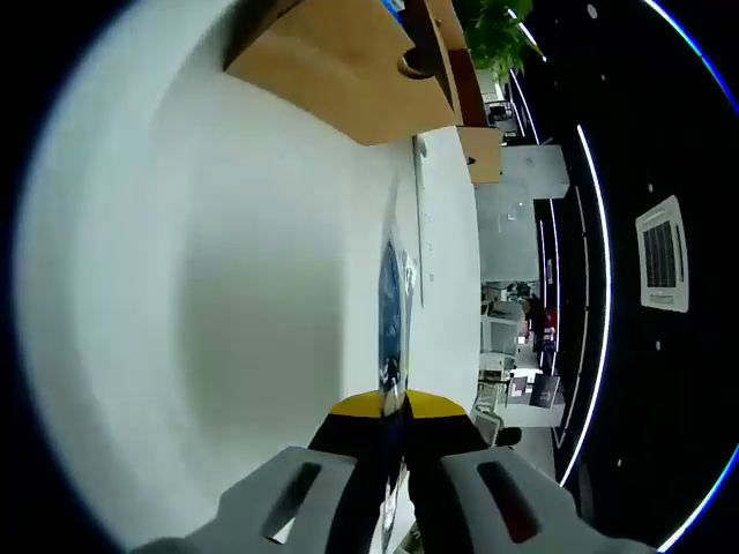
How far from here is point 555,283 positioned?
167.88 inches

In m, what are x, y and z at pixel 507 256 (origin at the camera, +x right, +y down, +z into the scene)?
(0.509, -0.104, 0.927)

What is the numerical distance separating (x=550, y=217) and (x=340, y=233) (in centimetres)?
547.9

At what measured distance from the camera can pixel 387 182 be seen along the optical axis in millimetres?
249

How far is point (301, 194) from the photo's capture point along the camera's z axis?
0.486 ft

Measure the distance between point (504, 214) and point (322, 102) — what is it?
983 mm

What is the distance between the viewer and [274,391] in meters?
0.13

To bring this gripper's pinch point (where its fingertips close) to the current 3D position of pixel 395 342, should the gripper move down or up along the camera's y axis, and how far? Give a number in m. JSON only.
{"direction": "up", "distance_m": 0.033}

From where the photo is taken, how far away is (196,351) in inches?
3.43

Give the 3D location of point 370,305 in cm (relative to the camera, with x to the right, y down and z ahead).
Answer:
(-1.4, 2.1, 21.9)

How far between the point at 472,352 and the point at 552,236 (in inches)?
194.38

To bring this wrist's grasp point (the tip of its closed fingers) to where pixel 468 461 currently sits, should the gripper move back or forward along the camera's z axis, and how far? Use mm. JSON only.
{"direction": "back", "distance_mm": 74}

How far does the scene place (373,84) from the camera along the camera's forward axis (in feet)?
0.39

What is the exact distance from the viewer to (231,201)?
0.343ft

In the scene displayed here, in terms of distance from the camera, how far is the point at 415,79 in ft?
0.37

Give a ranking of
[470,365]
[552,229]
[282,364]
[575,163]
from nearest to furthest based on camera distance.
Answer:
[282,364]
[470,365]
[575,163]
[552,229]

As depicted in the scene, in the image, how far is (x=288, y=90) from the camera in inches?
4.44

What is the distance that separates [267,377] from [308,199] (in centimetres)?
11.8

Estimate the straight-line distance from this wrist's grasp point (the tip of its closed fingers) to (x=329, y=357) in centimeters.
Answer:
6.8

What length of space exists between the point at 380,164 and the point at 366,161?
2.6 centimetres

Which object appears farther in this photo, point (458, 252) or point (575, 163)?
point (575, 163)

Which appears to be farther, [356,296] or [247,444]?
[356,296]

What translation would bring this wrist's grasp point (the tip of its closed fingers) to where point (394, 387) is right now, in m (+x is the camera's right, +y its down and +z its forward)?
(-0.008, -0.016, -0.043)

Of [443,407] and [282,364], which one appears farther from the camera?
[282,364]

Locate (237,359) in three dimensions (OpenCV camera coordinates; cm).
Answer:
(-7.8, 4.1, 10.7)

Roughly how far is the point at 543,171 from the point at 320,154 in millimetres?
5387

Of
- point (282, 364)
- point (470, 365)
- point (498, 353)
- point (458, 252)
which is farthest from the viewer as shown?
point (498, 353)
